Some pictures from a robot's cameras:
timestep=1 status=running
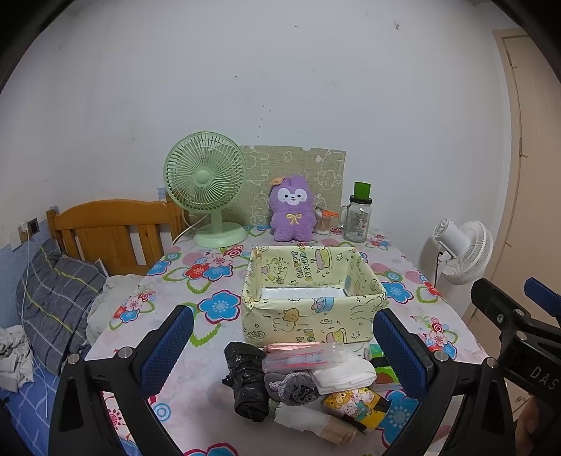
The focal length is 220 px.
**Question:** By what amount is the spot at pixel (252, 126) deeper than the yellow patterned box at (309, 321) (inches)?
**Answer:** Roughly 14.4 inches

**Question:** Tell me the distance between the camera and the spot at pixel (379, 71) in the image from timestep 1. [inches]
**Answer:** Roughly 21.2 inches

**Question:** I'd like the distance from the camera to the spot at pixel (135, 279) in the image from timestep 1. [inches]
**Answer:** Roughly 21.3 inches

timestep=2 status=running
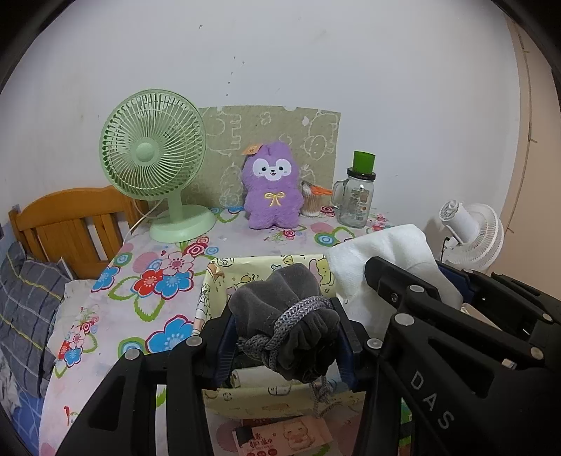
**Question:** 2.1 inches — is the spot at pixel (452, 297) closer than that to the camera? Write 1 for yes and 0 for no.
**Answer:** 0

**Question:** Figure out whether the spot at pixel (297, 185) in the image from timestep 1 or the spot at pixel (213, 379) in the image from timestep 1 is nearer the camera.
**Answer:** The spot at pixel (213, 379) in the image from timestep 1

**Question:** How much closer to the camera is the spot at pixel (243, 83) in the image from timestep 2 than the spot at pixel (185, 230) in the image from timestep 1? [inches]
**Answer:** 11.4 inches

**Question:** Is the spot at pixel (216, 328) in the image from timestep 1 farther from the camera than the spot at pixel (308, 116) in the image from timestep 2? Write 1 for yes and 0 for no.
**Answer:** 0

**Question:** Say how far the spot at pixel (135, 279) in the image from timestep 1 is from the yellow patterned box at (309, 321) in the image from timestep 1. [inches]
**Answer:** Roughly 21.9 inches

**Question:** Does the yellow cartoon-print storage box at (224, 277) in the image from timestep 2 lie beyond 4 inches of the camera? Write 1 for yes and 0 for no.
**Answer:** 1

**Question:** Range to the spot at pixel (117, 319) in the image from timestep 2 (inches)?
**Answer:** Roughly 9.8 inches

